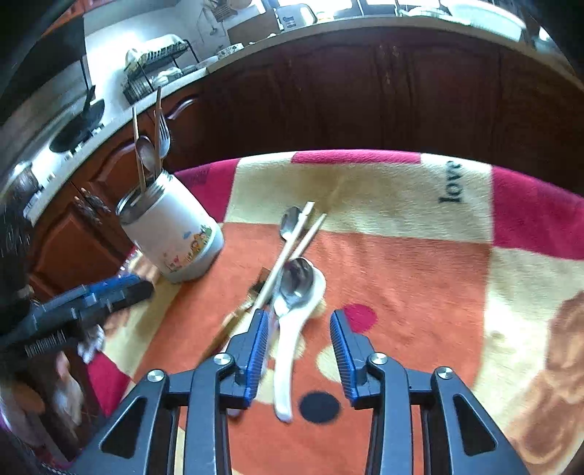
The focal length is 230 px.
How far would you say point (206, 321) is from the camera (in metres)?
0.231

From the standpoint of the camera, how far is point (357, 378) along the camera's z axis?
73 millimetres

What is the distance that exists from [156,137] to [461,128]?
918 mm

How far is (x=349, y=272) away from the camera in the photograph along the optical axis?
0.214 metres

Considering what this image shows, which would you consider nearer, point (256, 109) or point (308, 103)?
point (308, 103)

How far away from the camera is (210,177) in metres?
0.345

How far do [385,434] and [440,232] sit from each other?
20.1 cm

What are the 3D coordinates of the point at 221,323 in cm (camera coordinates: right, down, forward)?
(-7.7, 6.8, 22.4)

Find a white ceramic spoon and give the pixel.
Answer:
(288, 350)

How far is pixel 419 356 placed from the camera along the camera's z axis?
0.149 metres

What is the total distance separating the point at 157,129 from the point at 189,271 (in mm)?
183

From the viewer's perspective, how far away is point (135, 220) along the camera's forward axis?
0.197 m

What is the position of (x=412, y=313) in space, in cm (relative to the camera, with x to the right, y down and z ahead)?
(10.2, 4.6, 17.1)

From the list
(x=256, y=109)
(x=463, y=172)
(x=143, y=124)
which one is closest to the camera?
(x=463, y=172)

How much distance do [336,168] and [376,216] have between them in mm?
75

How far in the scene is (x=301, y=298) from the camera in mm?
203

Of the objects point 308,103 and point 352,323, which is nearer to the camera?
point 352,323

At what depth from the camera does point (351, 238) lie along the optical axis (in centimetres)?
23.3
